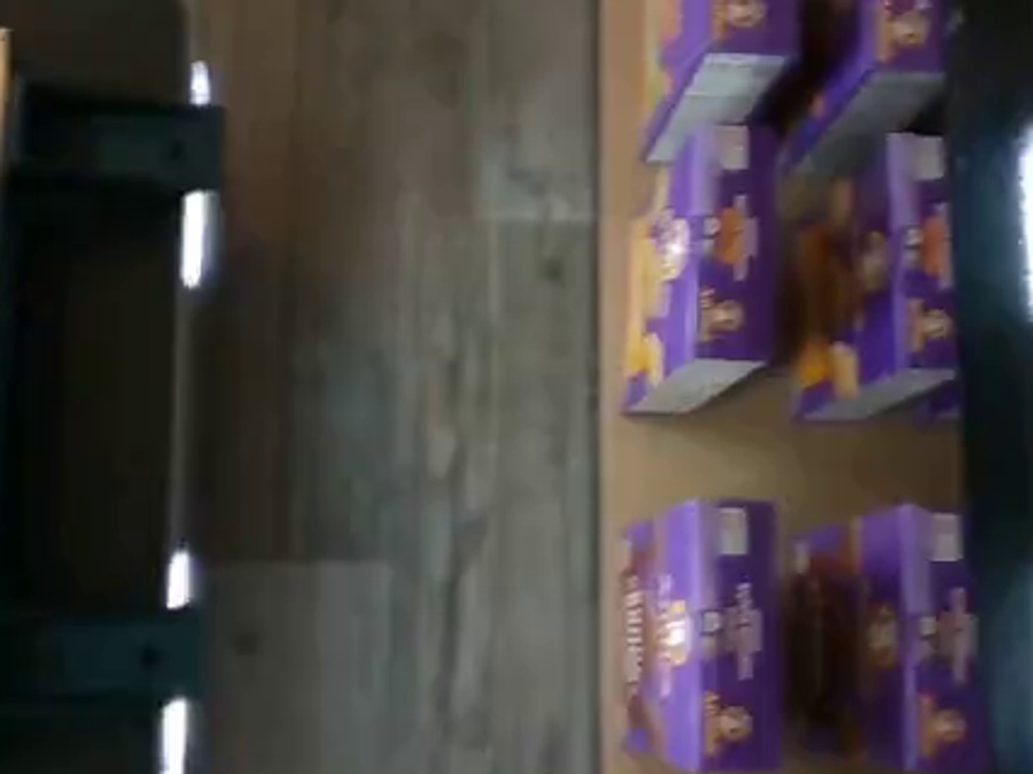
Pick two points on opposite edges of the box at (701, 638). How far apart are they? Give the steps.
Physical size ≈ 13.6 cm
Edges: (699, 501), (703, 770)
Size in the image = √((703 - 699)² + (770 - 501)²) = 269 px
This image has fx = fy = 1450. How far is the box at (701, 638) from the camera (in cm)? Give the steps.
Depth = focal length × physical size / size in the image = 1450 × 13.6 / 269 = 73.3 cm
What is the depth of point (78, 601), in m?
0.675
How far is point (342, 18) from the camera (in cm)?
111.1
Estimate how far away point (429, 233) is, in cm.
108.0
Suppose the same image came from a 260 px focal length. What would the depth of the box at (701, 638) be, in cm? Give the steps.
Depth = focal length × physical size / size in the image = 260 × 13.6 / 269 = 13.1 cm
